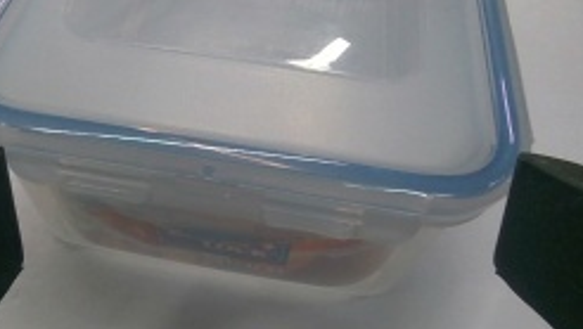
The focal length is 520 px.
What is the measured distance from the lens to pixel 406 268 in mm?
165

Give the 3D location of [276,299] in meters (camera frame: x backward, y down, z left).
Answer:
(-0.153, 0.040, 0.005)

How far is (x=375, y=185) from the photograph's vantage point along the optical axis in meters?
0.105

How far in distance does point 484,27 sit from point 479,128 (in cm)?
3.4

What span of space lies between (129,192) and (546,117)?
17.0cm

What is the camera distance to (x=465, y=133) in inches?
4.52

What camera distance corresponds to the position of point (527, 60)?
23.1 cm

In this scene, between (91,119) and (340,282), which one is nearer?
(91,119)

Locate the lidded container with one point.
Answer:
(242, 76)

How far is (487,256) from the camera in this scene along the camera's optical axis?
0.172 meters

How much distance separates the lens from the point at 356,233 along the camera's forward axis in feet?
0.367

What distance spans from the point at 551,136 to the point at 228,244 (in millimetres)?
136

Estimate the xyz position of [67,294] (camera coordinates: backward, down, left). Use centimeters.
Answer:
(-14.4, 3.9, 6.6)

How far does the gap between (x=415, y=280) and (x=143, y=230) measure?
8.4cm

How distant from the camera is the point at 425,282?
16.3cm

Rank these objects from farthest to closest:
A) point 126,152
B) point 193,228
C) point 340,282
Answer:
point 340,282 > point 193,228 > point 126,152

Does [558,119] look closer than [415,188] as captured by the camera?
No

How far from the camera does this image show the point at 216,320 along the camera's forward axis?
14.6 centimetres
